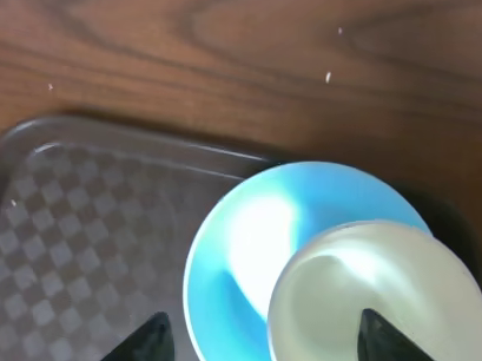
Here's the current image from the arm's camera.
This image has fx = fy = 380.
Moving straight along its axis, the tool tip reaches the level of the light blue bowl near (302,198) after 10.2 cm.
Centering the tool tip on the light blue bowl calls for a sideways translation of 2.1 cm to the right.
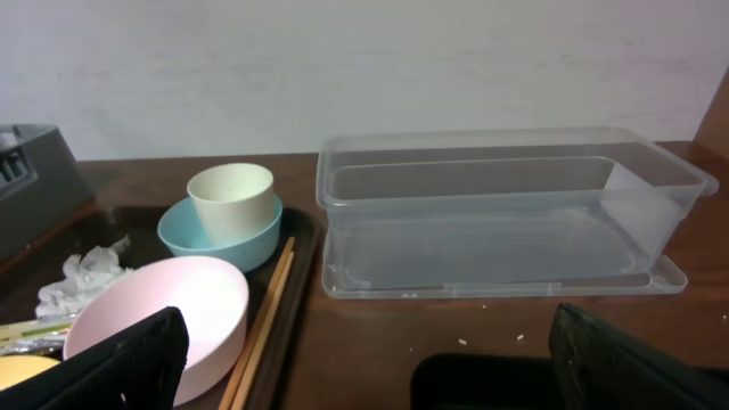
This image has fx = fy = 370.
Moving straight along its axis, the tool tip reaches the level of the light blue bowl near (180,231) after 24.8 cm.
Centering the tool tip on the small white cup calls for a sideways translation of 11.4 cm to the left.
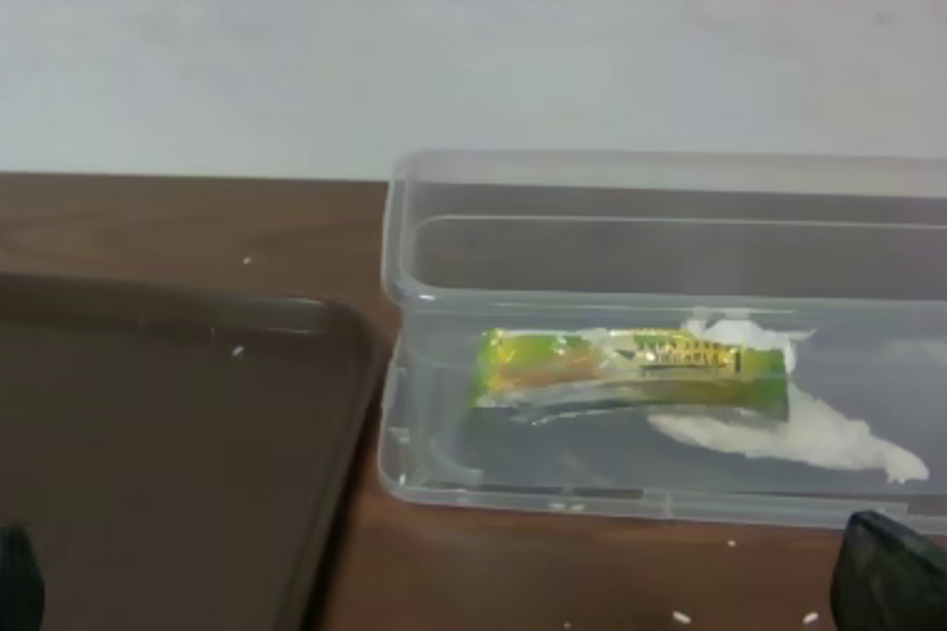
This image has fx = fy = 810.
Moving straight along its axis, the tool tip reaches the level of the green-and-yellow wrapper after 23.0 cm.
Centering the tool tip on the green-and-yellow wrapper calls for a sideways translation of 7.3 cm to the right.
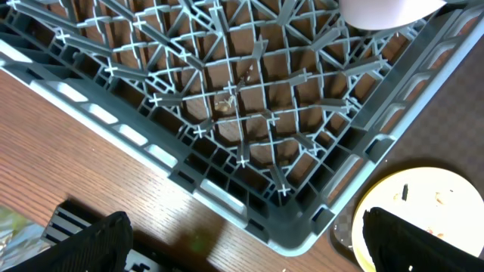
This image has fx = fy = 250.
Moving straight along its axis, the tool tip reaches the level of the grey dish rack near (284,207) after 18.9 cm.
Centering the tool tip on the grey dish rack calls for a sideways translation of 5.6 cm to the right.
